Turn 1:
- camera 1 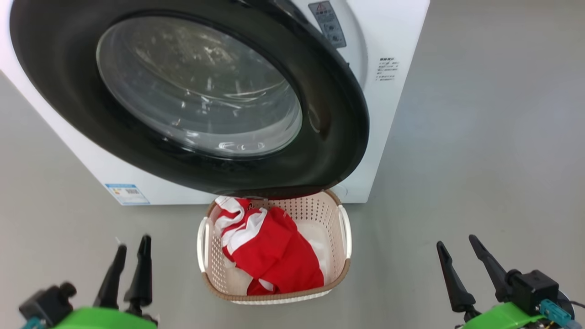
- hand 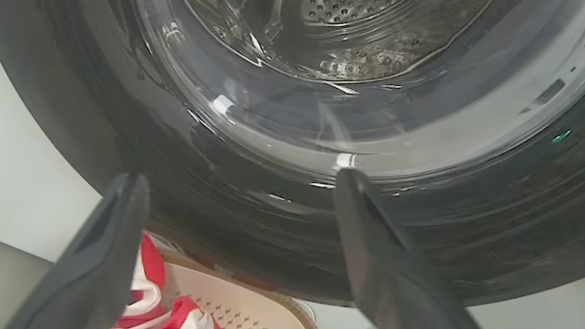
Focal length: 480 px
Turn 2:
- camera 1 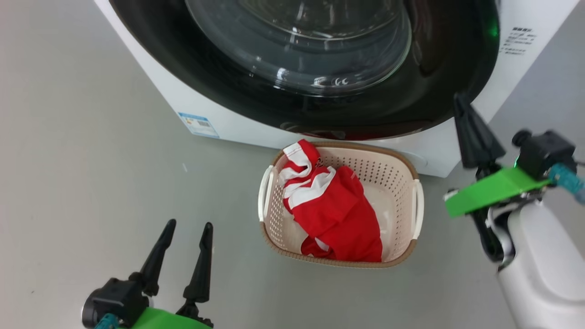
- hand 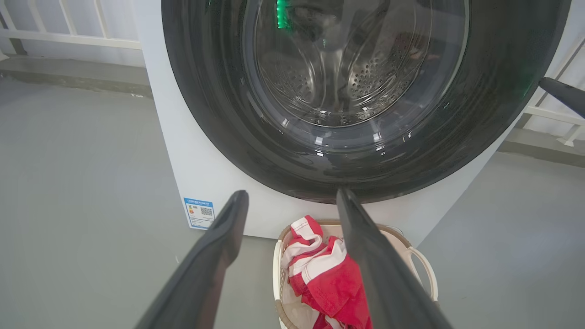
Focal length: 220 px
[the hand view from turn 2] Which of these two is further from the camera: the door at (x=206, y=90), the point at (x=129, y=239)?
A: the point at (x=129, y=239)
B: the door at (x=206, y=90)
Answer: A
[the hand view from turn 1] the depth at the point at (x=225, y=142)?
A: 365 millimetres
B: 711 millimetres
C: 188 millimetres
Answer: A
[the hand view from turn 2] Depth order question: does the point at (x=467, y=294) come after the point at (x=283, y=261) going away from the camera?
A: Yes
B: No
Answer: A
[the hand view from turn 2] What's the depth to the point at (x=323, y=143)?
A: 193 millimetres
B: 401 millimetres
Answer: B
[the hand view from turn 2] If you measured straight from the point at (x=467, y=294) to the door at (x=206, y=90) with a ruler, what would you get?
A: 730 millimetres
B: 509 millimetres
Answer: A
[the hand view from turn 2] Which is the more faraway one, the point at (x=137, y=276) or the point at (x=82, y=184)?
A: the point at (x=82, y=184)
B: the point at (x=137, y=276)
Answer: A
